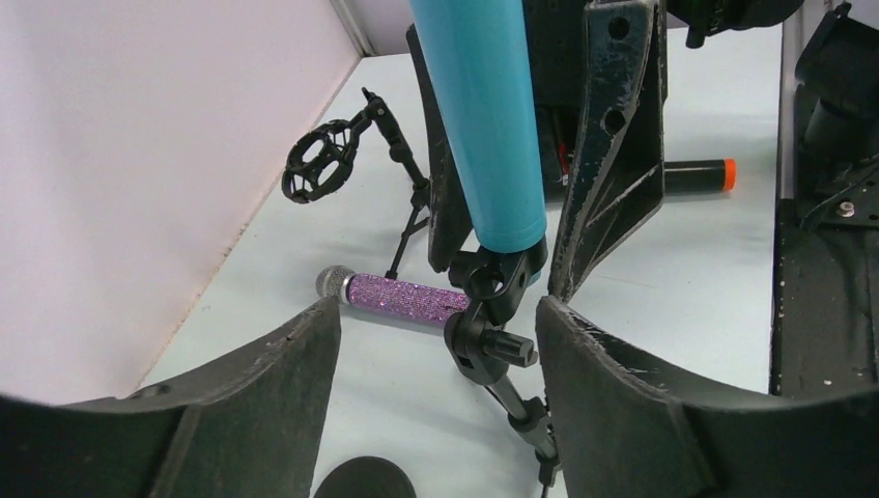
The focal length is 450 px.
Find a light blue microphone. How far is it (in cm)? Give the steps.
Location: (482, 114)
Edge pixels: (445, 128), (535, 117)
Span in the image = √((535 − 445)² + (128 − 117)²) = 91 px
Real span ≈ 3.2 cm
Distance from the camera = focal length × real span / span in the image = 450 × 3.2 / 91 = 15.8 cm
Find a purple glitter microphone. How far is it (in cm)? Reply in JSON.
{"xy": [399, 296], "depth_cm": 49.7}
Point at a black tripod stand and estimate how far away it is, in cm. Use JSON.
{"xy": [495, 296], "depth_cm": 18.4}
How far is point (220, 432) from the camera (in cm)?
6.8
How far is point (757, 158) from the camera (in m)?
0.48
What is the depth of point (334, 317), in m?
0.14
